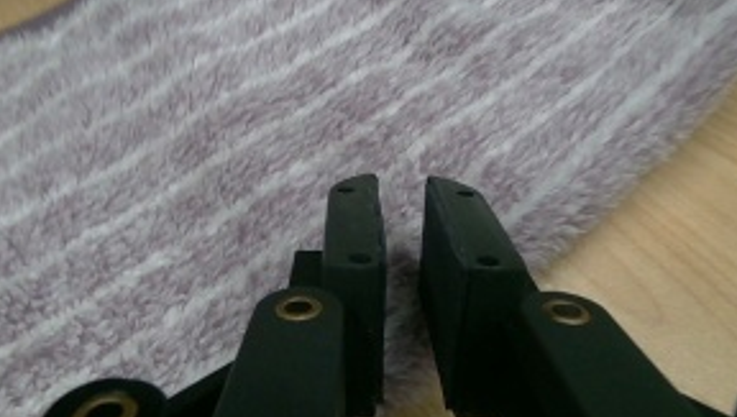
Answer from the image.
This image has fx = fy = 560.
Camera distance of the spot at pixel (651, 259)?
12.5cm
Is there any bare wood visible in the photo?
Yes, at the right side.
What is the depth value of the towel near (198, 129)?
13.4cm
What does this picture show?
A black two-fingered gripper is over a fluffy, striped purplish-grey cloth lying on a light wooden surface.
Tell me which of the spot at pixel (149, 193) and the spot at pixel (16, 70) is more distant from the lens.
the spot at pixel (16, 70)
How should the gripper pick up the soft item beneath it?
Pinch a fold or edge and lift gently.
